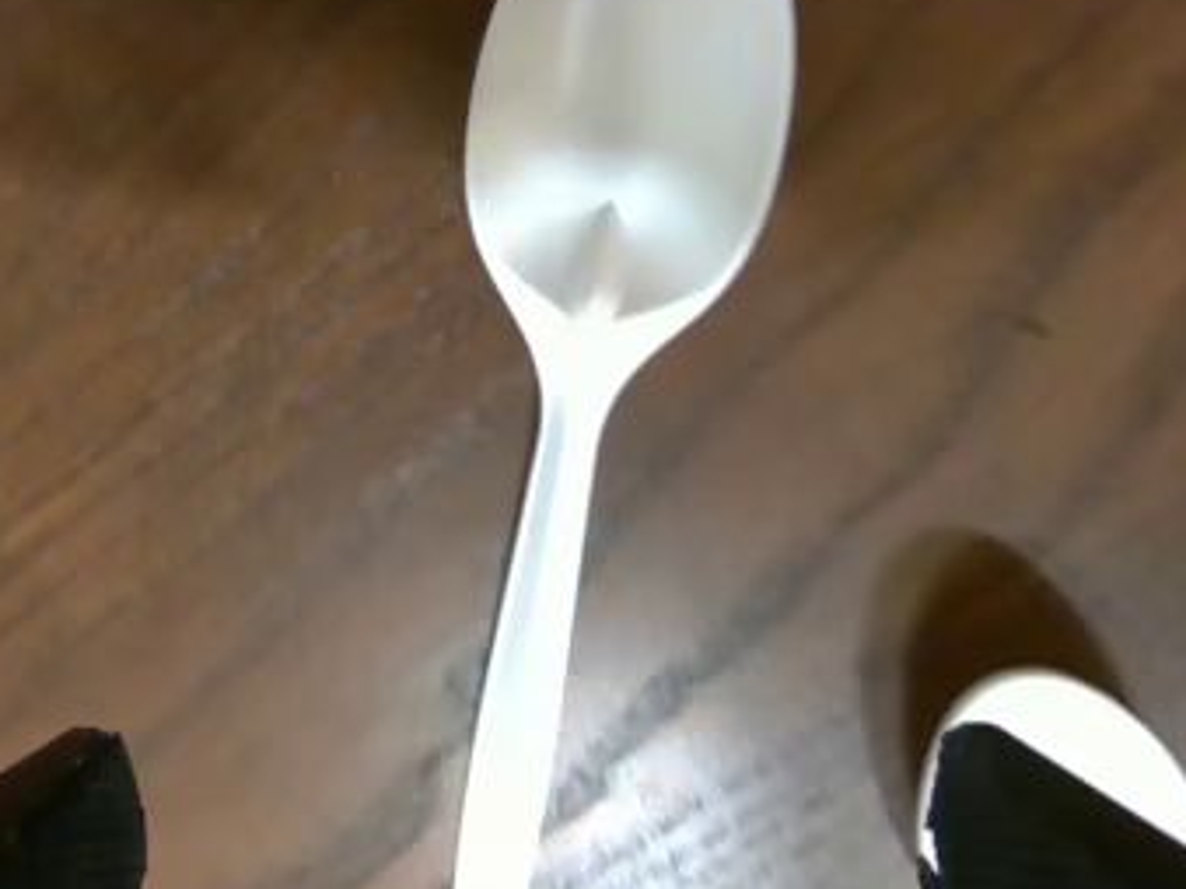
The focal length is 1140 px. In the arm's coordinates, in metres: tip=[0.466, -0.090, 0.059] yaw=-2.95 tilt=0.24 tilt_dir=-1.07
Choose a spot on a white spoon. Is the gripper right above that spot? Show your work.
White spoon: pixel (638, 61)
Spot straight below the gripper: (550, 558)
Gap right in the image ≈ 0.010 m
Gap up in the image ≈ 0.066 m
Image right, in the arm's axes = (cos(yaw), sin(yaw)) = (cos(-2.95), sin(-2.95)) = (-0.982, -0.190)
Image up, in the arm's axes = (-sin(yaw), cos(yaw)) = (0.190, -0.982)
Move = gap right · image right + gap up · image up = 0.010 · (-0.982, -0.190) + 0.066 · (0.190, -0.982) = (0.003, -0.067) m
New position = tip + move = (0.466, -0.090) + (0.003, -0.067) = (0.469, -0.157) m
Length of the move = √(0.003² + (-0.067)²) = 0.067 m
Lined up (within 0.02 m)? 0.067 ≥ 0.02, so no
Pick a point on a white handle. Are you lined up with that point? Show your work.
White handle: pixel (519, 705)
Spot straight below the gripper: (550, 558)
Gap right in the image ≈ -0.004 m
Gap up in the image ≈ -0.023 m
Image right, in the arm's axes = (cos(yaw), sin(yaw)) = (cos(-2.95), sin(-2.95)) = (-0.982, -0.190)
Image up, in the arm's axes = (-sin(yaw), cos(yaw)) = (0.190, -0.982)
Move = gap right · image right + gap up · image up = -0.004 · (-0.982, -0.190) + (-0.023) · (0.190, -0.982) = (0.000, 0.023) m
New position = tip + move = (0.466, -0.090) + (0.000, 0.023) = (0.466, -0.067) m
Length of the move = √(0.000² + 0.023²) = 0.023 m
Lined up (within 0.02 m)? 0.023 ≥ 0.02, so no
